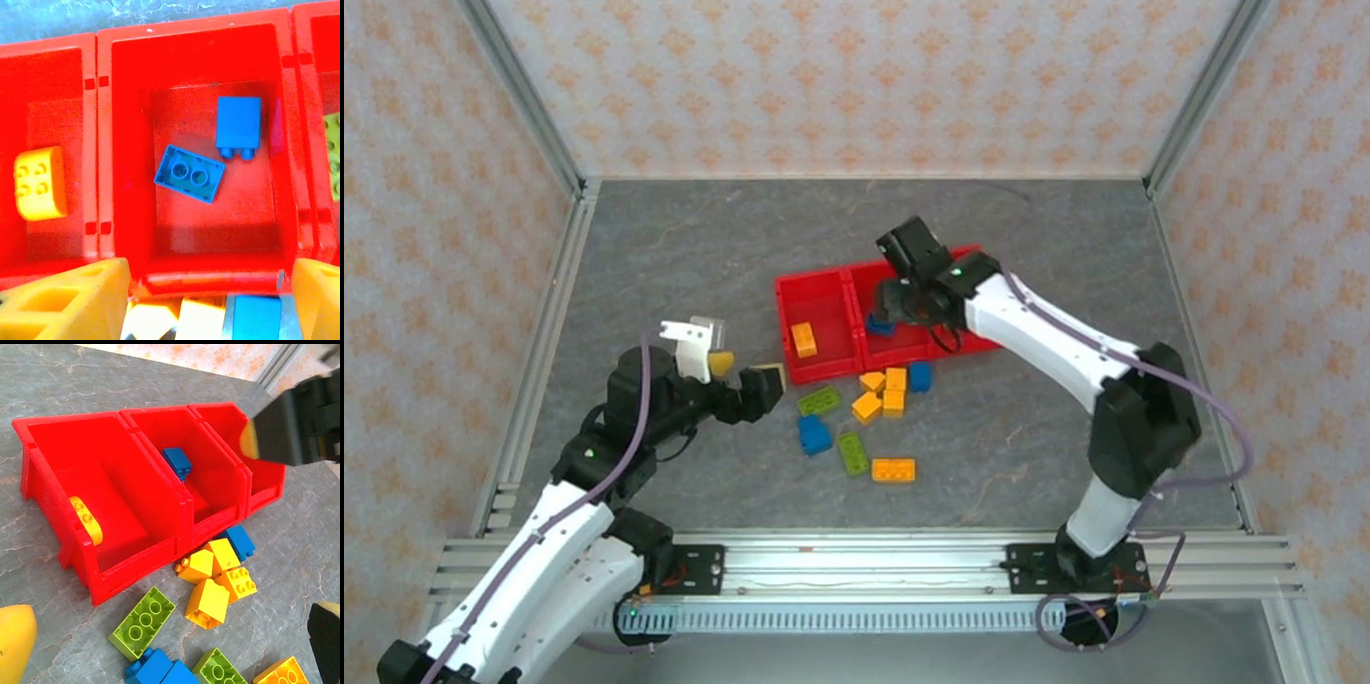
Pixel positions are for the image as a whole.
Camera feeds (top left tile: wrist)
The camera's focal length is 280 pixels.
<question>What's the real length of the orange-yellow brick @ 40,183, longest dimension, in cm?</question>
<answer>6.0</answer>
